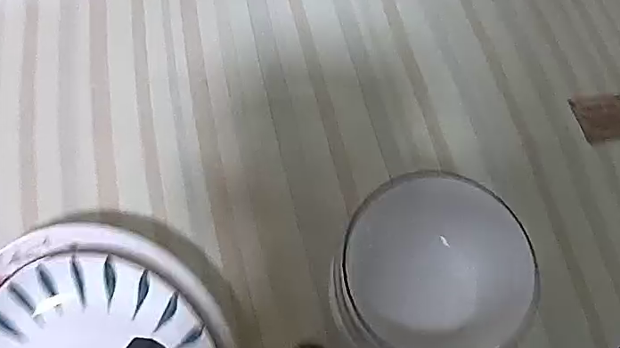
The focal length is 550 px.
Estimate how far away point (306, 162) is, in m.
0.41
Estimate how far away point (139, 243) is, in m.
0.32
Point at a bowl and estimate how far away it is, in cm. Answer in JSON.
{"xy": [437, 269], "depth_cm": 35.5}
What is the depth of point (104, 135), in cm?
37.7
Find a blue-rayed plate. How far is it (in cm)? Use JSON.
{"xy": [46, 317], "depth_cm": 29.8}
